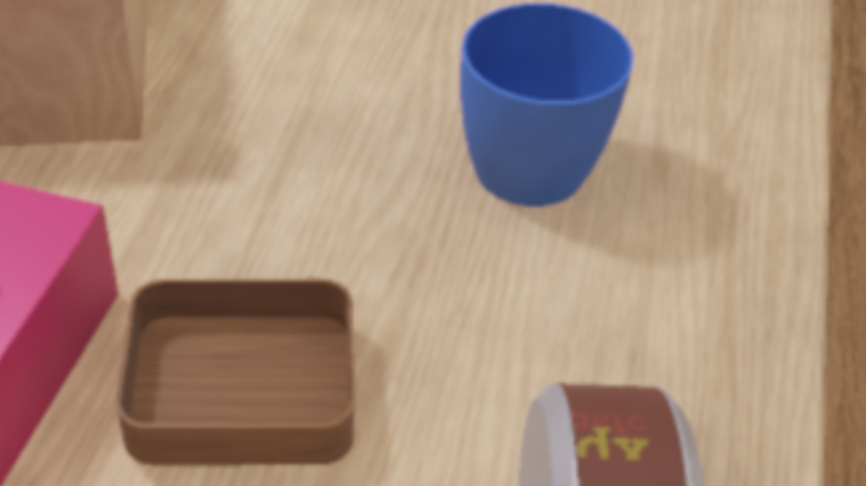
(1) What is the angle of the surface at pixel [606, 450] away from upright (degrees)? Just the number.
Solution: 90
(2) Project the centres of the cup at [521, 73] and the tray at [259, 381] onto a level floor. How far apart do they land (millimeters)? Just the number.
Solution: 152
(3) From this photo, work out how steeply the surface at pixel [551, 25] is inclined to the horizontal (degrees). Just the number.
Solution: 88
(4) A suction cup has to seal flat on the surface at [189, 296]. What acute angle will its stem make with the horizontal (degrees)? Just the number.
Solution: 1
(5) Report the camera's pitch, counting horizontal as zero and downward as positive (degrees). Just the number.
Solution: 44
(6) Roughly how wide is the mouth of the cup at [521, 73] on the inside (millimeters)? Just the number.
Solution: 58
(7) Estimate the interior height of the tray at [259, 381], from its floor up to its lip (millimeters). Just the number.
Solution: 18
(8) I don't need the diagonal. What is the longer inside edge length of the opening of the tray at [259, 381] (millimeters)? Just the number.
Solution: 70
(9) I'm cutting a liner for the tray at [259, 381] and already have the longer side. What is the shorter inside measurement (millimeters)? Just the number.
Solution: 60
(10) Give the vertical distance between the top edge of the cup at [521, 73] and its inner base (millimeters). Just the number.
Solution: 53
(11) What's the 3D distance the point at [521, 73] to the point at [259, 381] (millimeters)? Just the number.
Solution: 167
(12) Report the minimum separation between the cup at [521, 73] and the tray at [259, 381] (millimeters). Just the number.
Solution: 80
